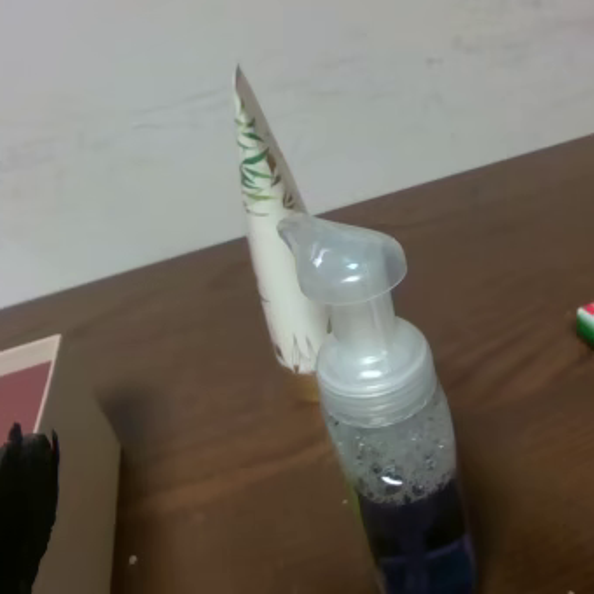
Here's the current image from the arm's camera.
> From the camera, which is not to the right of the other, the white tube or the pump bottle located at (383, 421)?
The white tube.
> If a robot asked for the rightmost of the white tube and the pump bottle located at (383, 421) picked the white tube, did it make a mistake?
Yes.
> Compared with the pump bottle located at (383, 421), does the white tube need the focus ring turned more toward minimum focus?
No.
